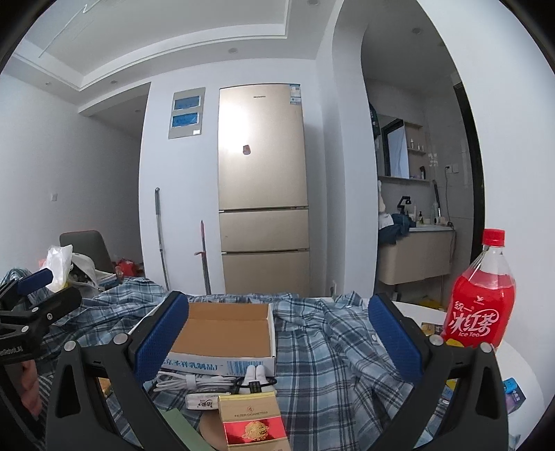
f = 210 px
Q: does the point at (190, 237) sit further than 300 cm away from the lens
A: no
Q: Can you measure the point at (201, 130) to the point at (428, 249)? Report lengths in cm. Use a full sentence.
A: The point at (201, 130) and the point at (428, 249) sit about 211.3 cm from each other.
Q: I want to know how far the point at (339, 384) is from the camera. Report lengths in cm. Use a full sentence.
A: The camera sees the point at (339, 384) at a depth of 22.3 cm.
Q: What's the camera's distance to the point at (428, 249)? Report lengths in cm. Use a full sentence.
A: The camera is separated from the point at (428, 249) by 132.7 cm.
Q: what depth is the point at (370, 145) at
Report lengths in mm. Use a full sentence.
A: The point at (370, 145) is at a depth of 1270 mm.
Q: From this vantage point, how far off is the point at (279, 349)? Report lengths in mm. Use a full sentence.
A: The point at (279, 349) is at a depth of 326 mm.
